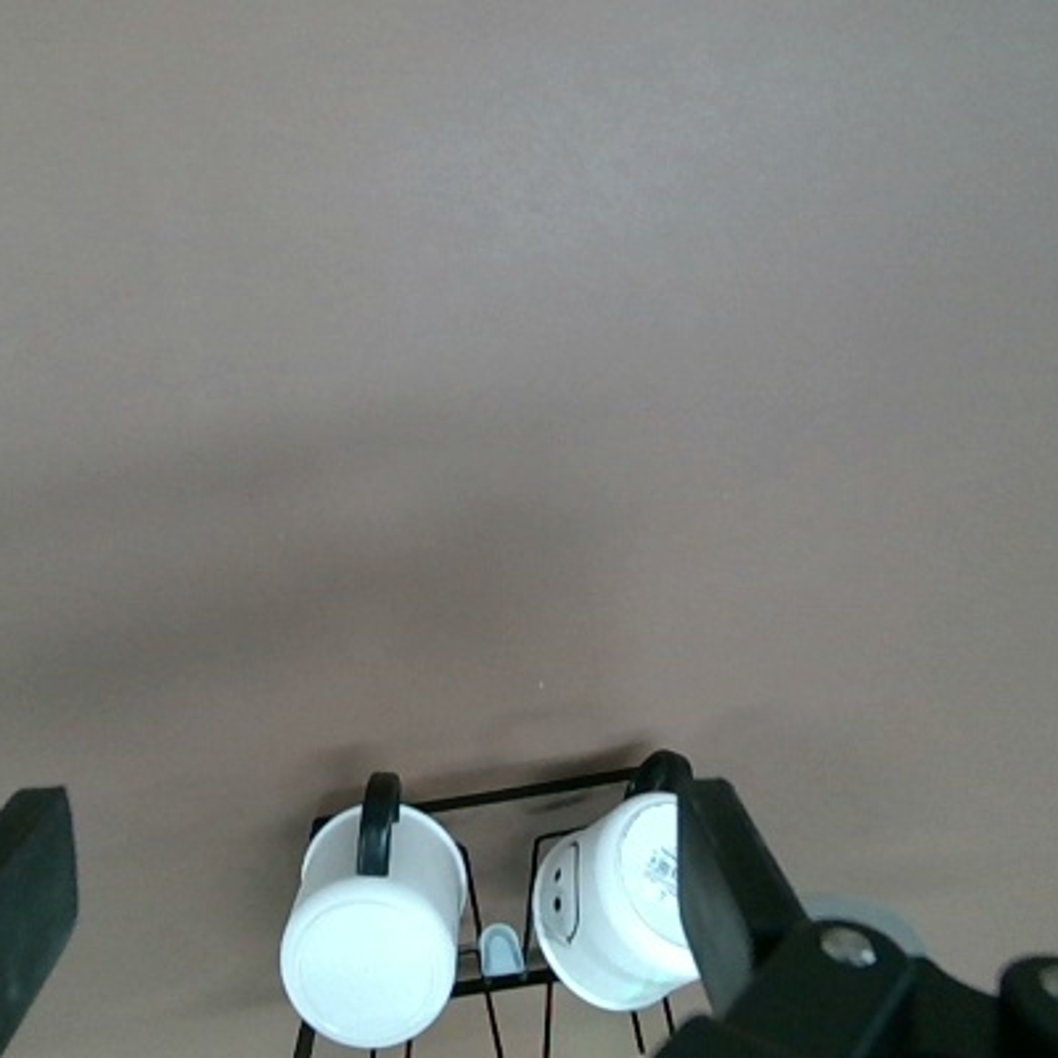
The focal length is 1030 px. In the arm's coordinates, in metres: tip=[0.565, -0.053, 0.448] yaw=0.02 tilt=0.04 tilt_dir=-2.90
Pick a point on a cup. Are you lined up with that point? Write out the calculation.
Cup: pixel (382, 884)
Going straight down, the gripper lands at: (446, 434)
Error right in the image ≈ -0.031 m
Error up in the image ≈ -0.211 m
Image right, in the arm's axes = (cos(yaw), sin(yaw)) = (cos(0.02), sin(0.02)) = (1.000, 0.020)
Image up, in the arm's axes = (-sin(yaw), cos(yaw)) = (-0.020, 1.000)
Move = error right × image right + error up × image up = -0.031 × (1.000, 0.020) + (-0.211) × (-0.020, 1.000) = (-0.027, -0.212) m
New position = tip + move = (0.565, -0.053) + (-0.027, -0.212) = (0.538, -0.265) m
Distance to move = √((-0.027)² + (-0.212)²) = 0.214 m
Lined up (within 0.02 m)? 0.214 ≥ 0.02, so no
